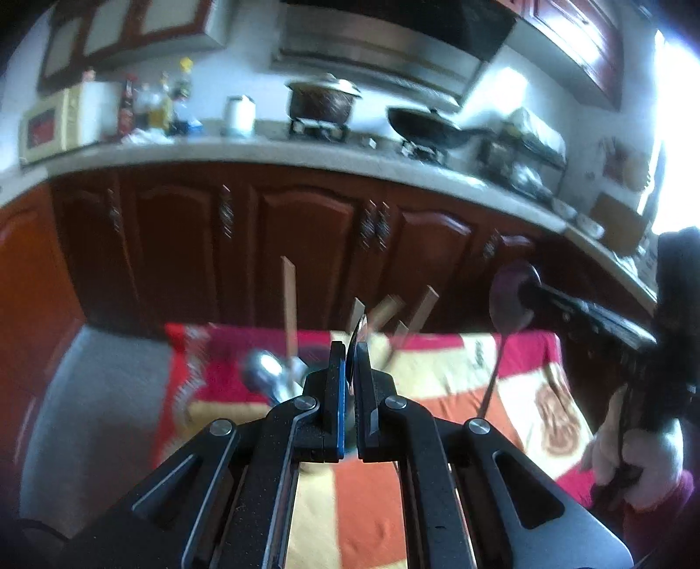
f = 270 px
[request] Depth to pixel column 220, row 103, please. I need it in cm.
[reply] 89.0 cm.
[request] What is the Euclidean distance between pixel column 392, row 156 and the cloth at column 442, row 381, in cm?
[reply] 60.8 cm.
[request] camera-to-pixel column 231, row 276 minus camera-to-cloth at column 442, row 381, in cm?
[reply] 34.3 cm.
